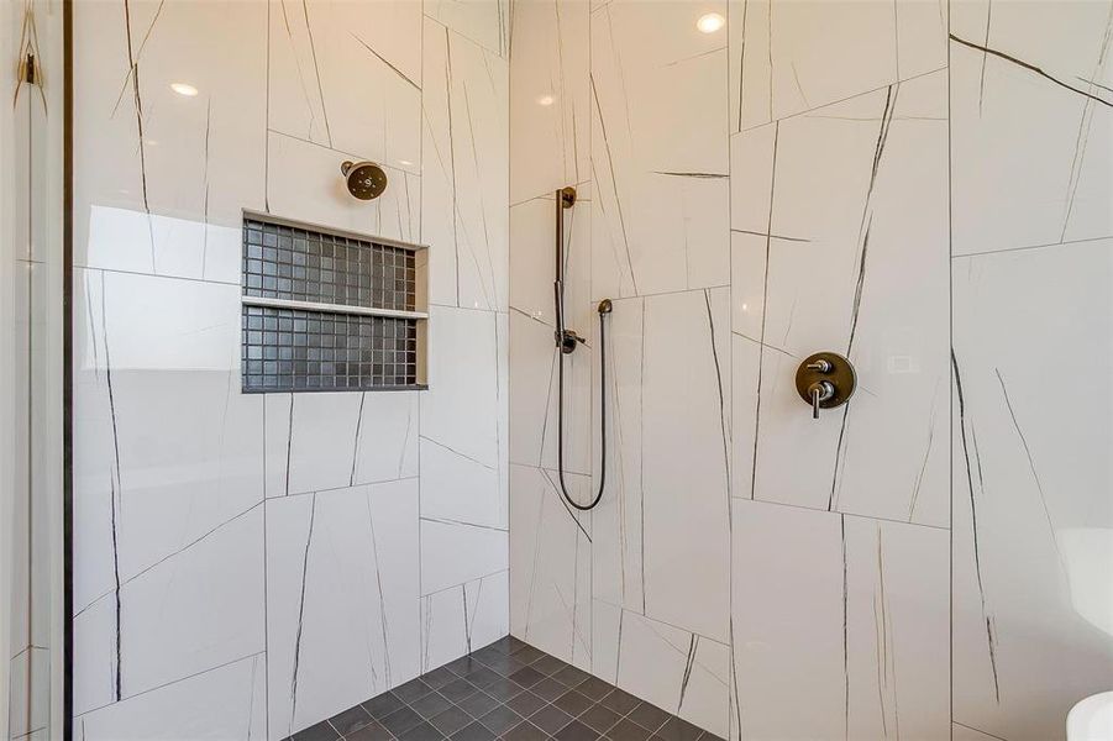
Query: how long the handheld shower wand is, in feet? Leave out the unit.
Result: 4.0
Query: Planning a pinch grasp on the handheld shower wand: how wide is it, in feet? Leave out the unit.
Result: 0.6
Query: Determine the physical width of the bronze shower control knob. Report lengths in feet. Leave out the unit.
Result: 0.6
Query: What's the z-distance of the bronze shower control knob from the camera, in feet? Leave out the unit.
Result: 5.9
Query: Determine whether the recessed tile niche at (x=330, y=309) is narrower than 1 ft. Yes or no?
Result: no
